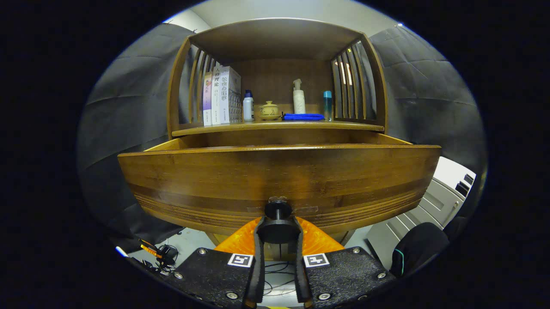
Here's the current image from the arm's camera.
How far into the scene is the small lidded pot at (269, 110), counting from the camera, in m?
0.470
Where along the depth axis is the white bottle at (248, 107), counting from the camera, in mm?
464
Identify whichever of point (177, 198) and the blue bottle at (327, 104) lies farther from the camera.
blue bottle at (327, 104)
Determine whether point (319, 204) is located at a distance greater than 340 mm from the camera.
Nope.
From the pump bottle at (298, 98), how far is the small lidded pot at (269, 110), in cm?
12.9
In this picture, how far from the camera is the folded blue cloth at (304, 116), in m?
0.444
